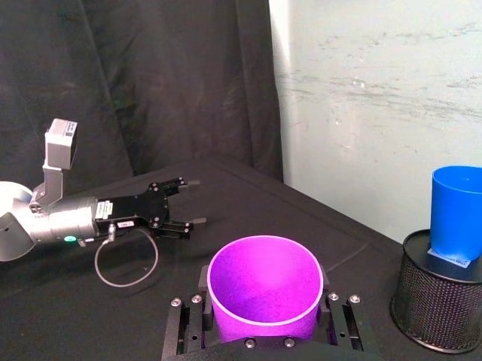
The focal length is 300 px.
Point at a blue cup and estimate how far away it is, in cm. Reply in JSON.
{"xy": [456, 213], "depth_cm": 27.0}
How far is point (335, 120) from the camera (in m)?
0.870
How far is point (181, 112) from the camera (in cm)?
86.3
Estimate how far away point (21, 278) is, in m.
0.488
